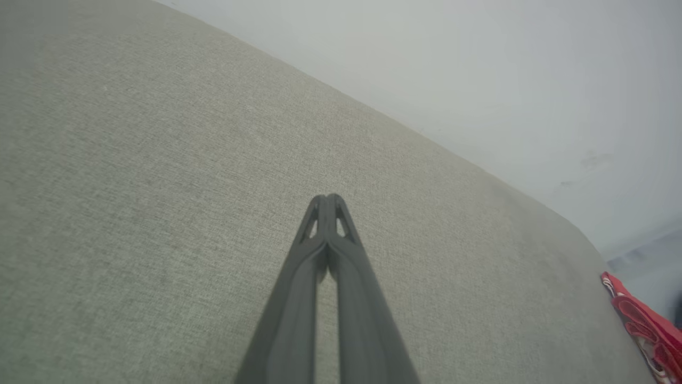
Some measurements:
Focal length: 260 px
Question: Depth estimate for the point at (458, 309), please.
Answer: 24 centimetres

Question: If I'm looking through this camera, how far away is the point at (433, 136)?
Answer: 71 centimetres

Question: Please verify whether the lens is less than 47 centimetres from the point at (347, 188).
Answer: yes

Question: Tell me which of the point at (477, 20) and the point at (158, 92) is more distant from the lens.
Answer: the point at (477, 20)

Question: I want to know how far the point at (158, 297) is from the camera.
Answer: 15 centimetres

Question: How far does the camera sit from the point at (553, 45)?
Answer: 54 centimetres

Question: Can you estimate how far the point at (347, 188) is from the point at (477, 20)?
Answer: 50 centimetres

